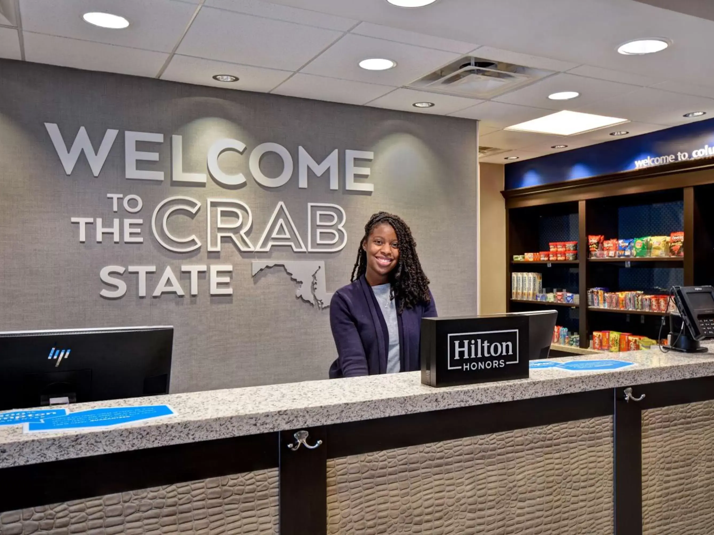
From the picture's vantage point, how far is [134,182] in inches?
153

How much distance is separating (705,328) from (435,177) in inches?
115

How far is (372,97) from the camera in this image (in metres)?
4.37

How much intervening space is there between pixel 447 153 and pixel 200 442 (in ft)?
13.4

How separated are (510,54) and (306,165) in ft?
5.22

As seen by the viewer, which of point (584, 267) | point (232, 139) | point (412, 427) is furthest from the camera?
point (584, 267)

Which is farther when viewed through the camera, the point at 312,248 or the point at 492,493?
the point at 312,248

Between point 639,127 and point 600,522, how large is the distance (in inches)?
173

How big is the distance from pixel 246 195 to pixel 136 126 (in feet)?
2.66

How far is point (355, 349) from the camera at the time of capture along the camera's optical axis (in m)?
2.20

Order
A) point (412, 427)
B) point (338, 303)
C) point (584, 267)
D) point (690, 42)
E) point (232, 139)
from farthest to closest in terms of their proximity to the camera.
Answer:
point (584, 267) > point (232, 139) > point (690, 42) > point (338, 303) > point (412, 427)

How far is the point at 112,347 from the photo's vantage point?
1665mm

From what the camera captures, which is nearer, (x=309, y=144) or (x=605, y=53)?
(x=605, y=53)

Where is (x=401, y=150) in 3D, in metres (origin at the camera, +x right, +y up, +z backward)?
(0.35, 0.91, -4.76)

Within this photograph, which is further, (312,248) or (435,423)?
(312,248)

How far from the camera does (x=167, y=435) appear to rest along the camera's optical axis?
1.20 m

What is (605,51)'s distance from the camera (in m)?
3.12

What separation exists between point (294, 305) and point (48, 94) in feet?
6.58

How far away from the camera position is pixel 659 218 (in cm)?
586

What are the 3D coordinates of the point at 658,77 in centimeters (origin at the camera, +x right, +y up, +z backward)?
(187, 118, -376)

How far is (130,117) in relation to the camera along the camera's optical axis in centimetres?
387

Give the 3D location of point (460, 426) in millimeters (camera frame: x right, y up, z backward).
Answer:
(259, -397, -1530)

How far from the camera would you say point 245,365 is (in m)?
4.18
